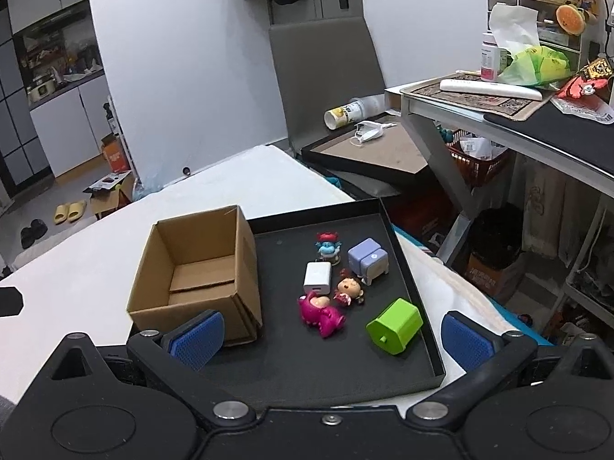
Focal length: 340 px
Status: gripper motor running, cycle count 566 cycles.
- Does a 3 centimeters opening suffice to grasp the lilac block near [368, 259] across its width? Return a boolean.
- False
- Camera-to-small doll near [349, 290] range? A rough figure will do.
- 45 centimeters.
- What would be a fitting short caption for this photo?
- Small toys and a box on a tray
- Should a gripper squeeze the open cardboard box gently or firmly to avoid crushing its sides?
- Gently
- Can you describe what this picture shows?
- A two-fingered gripper faces a black tray holding an open cardboard box and several small colourful toys, in a cluttered room with a grey chair and a side table.
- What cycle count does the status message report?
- The status message reports a count of 566 cycles.
